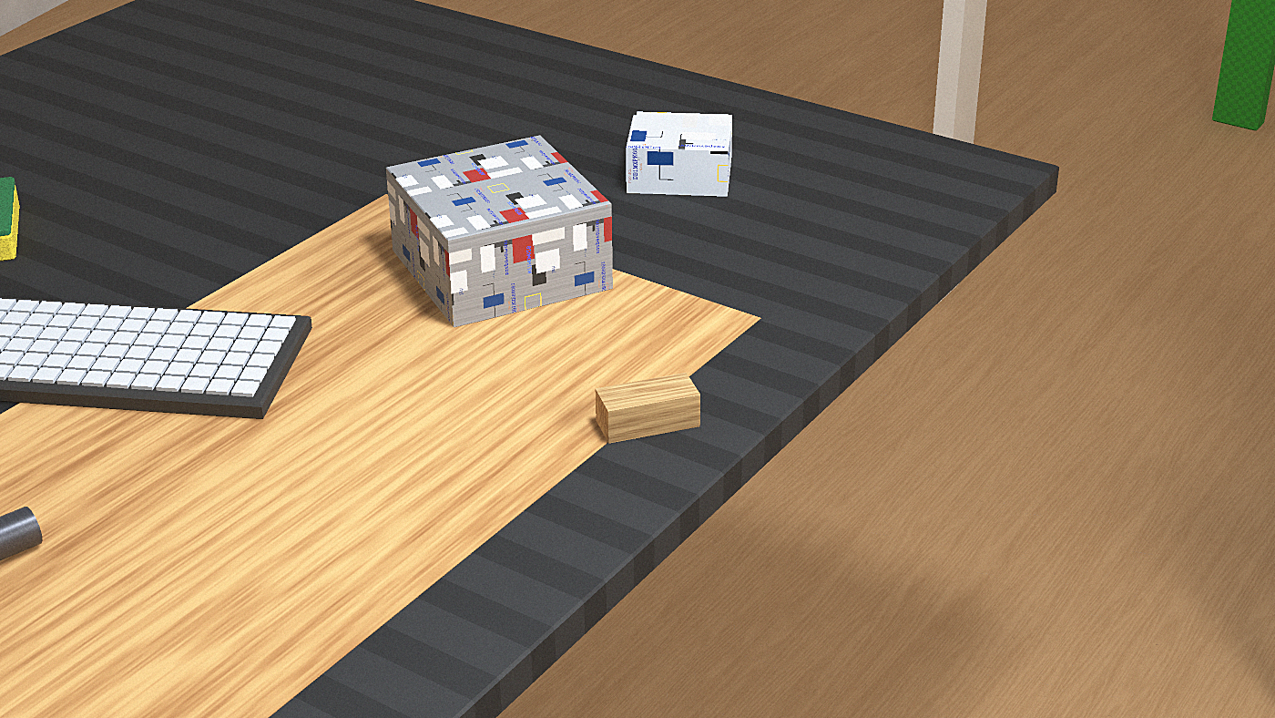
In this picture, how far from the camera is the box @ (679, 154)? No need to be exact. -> around 166 cm
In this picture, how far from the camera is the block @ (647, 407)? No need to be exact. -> around 135 cm
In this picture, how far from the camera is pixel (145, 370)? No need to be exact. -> around 141 cm
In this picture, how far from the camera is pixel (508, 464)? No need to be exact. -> around 133 cm
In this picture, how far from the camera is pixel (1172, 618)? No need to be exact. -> around 253 cm
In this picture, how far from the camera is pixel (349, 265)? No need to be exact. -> around 158 cm
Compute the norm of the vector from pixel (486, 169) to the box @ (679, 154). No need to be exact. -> around 20 cm
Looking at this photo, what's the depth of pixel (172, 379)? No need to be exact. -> around 140 cm
